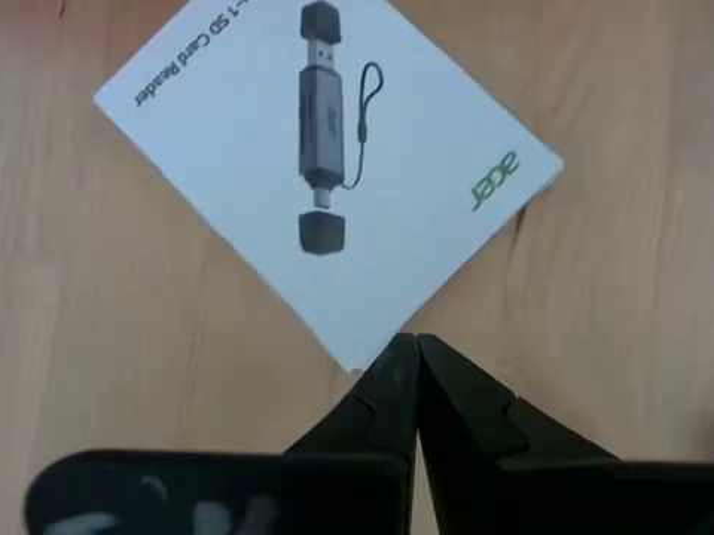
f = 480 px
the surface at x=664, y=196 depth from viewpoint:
15 cm
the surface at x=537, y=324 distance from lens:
15 cm
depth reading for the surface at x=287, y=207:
14 cm
